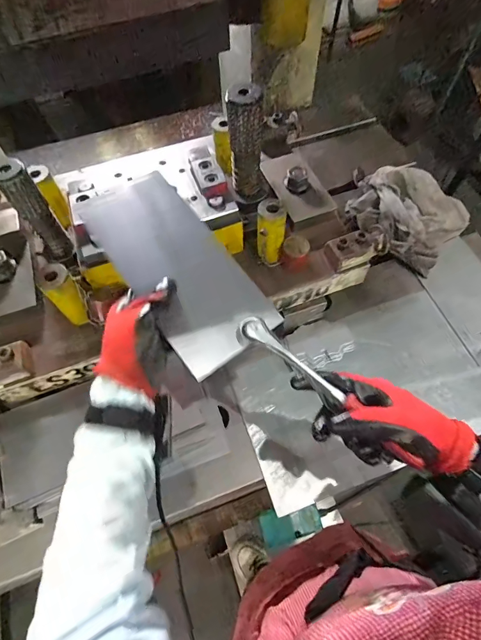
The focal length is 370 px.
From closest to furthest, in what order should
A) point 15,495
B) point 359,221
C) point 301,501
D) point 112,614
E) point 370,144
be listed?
1. point 112,614
2. point 15,495
3. point 301,501
4. point 359,221
5. point 370,144

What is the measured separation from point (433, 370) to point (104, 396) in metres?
0.53

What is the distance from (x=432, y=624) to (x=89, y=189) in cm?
59.9

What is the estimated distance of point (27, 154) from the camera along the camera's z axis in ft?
3.91

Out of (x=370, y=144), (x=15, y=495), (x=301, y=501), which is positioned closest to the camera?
(x=15, y=495)

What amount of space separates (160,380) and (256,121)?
34.4 cm

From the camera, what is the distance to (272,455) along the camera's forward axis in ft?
1.83

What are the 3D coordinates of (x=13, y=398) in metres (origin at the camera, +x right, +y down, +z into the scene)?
(-0.318, 0.110, 0.512)

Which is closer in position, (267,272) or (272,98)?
(267,272)

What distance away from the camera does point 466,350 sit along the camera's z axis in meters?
0.63

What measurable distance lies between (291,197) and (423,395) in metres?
0.40

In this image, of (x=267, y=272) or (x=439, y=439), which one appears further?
(x=267, y=272)

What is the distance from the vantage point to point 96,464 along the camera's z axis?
1.022 ft

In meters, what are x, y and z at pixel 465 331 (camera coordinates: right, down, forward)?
(0.396, 0.020, 0.644)

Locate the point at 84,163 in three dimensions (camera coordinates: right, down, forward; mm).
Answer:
(-507, -509, 1185)

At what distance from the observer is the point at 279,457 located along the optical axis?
1.835 feet

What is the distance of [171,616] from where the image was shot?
1.11 m

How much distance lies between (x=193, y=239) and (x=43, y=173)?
30.0 cm

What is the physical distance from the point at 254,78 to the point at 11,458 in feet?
3.03

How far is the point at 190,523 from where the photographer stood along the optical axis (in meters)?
1.19

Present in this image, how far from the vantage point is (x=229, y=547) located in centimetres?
122.3

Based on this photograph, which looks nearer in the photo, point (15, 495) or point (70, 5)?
point (70, 5)

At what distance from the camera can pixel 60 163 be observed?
1192 millimetres
